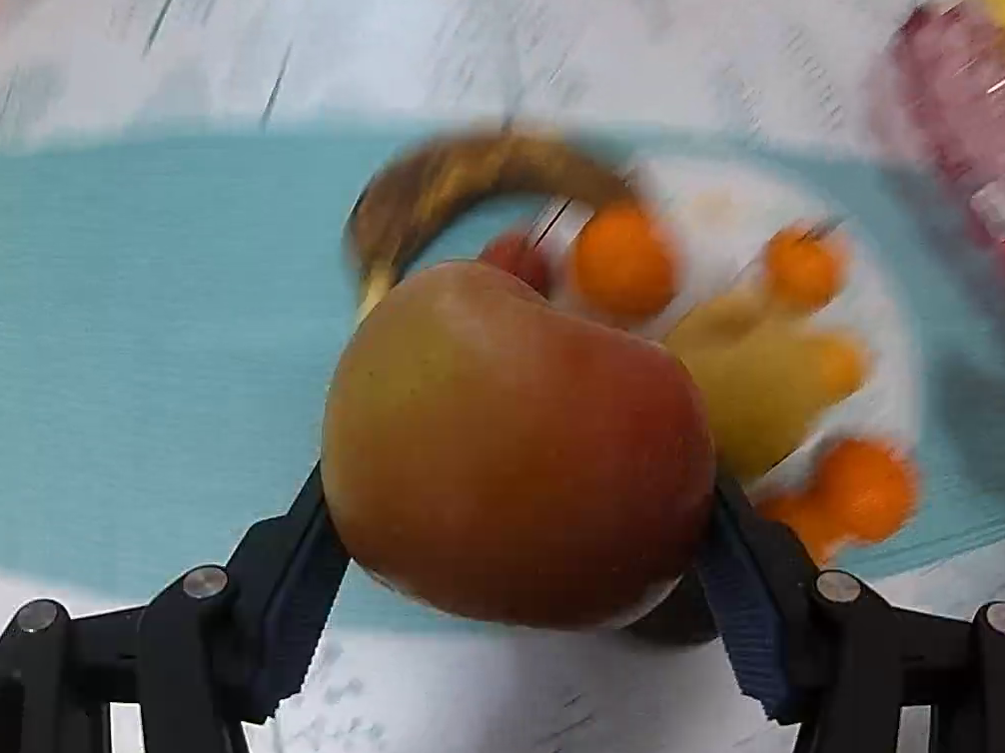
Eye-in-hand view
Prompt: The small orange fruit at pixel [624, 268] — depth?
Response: 22.8 centimeters.

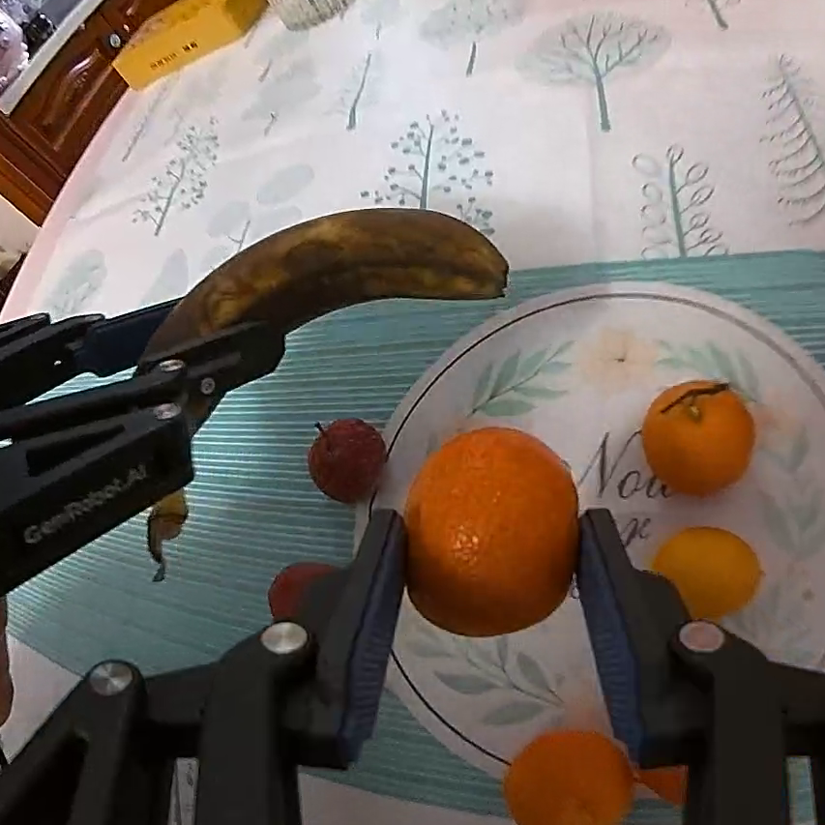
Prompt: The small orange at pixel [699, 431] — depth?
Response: 18.1 centimeters.

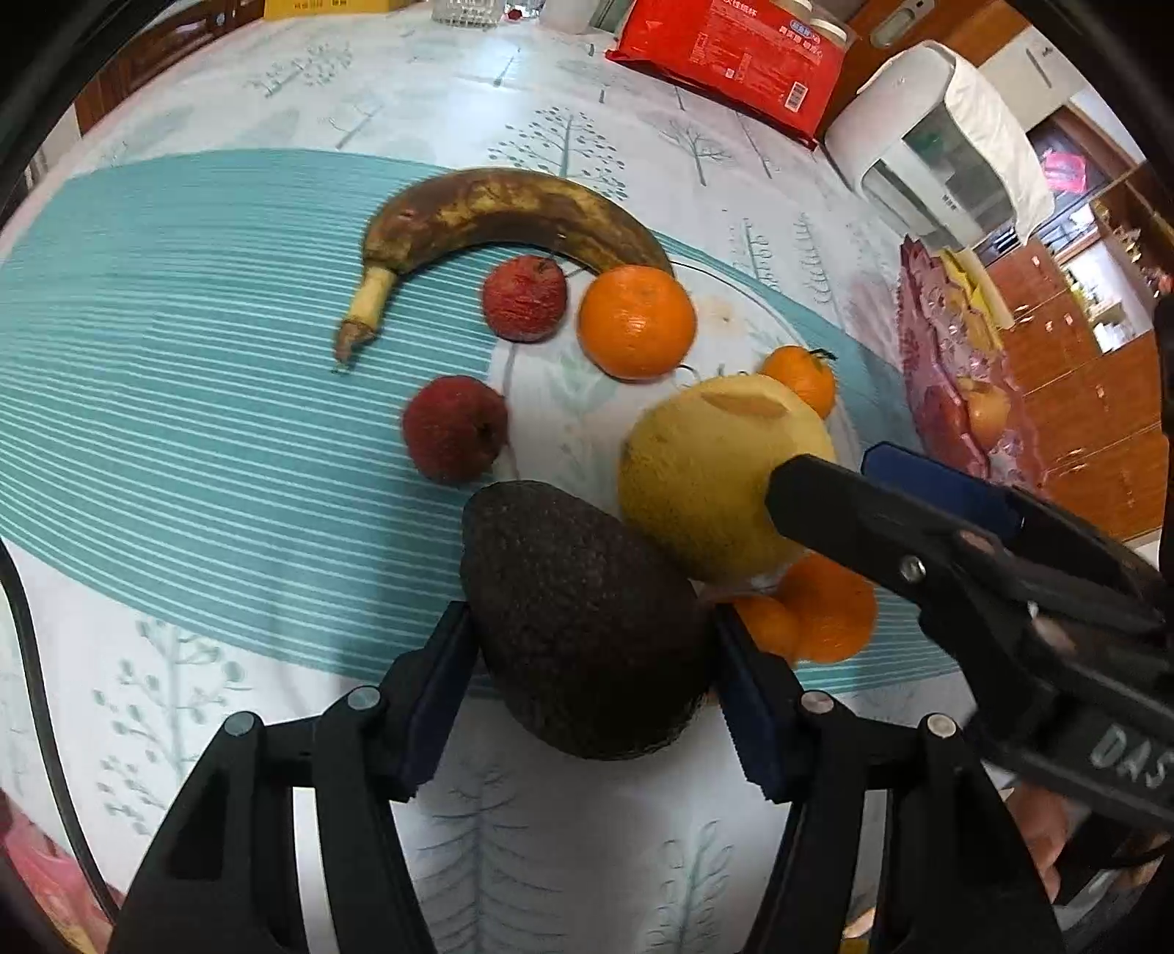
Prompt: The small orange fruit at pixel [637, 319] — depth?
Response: 14.7 centimeters.

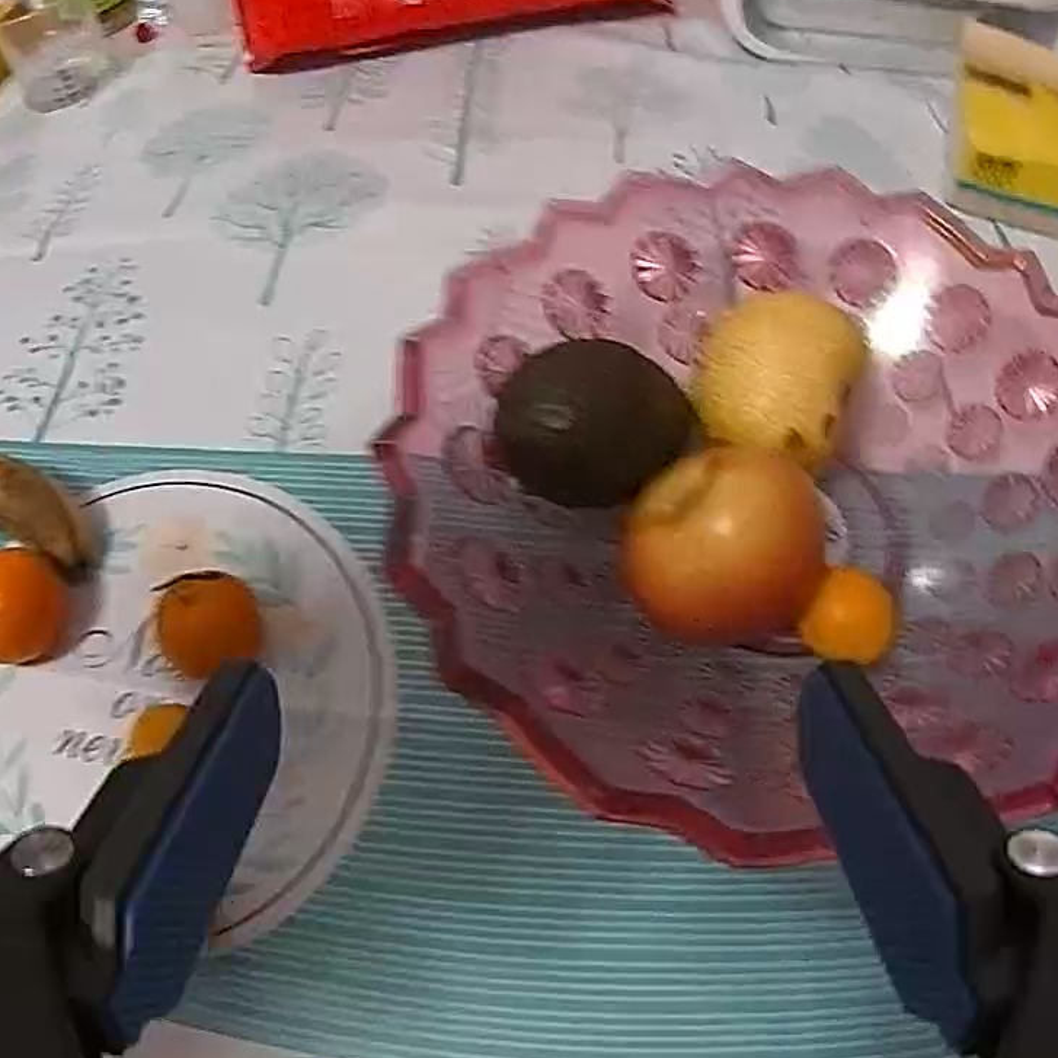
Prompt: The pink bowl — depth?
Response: 30.6 centimeters.

